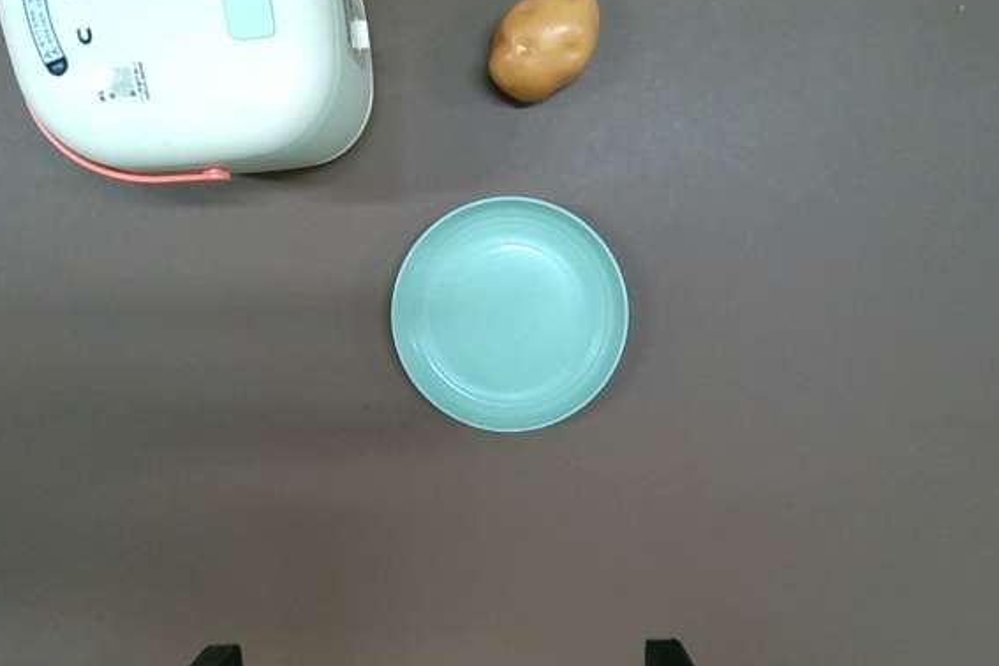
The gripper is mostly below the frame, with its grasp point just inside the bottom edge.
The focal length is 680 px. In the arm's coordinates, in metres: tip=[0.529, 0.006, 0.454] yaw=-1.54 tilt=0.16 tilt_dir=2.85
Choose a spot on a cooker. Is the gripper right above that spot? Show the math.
Cooker: at (187, 66)
Going straight down, the gripper lands at: (510, 319)
Gap right in the image: about -0.171 m
Gap up in the image: about 0.173 m
Image right, in the arm's axes = (cos(yaw), sin(yaw)) = (cos(-1.54), sin(-1.54)) = (0.031, -1.000)
Image up, in the arm's axes = (-sin(yaw), cos(yaw)) = (1.000, 0.031)
Move = gap right * image right + gap up * image up = -0.171 * (0.031, -1.000) + 0.173 * (1.000, 0.031) = (0.168, 0.176) m
Goal = tip + move = (0.529, 0.006) + (0.168, 0.176) = (0.697, 0.182) m
Distance to move = sqrt(0.168^2 + 0.176^2) = 0.243 m
Lined up (within 0.02 m)? 0.243 >= 0.02, so no
